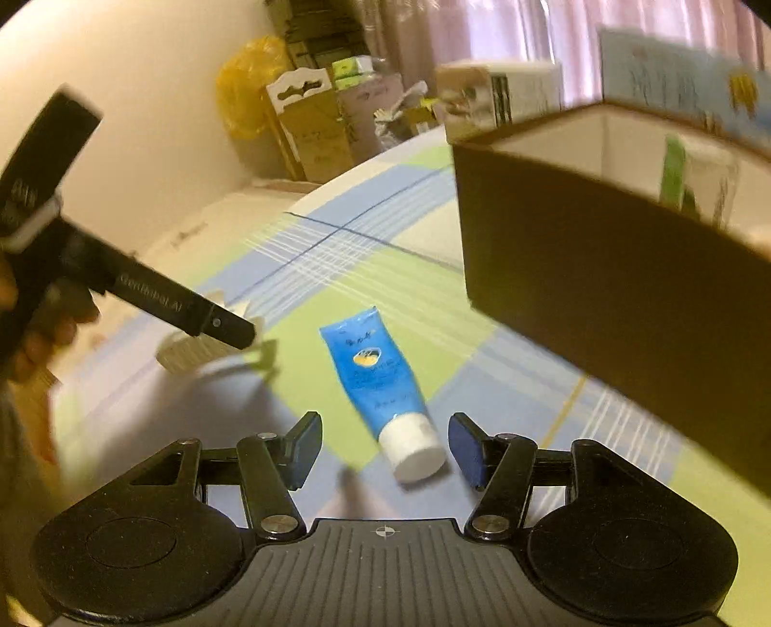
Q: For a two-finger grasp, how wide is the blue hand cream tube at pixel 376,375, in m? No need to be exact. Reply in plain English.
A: It's about 0.03 m across.
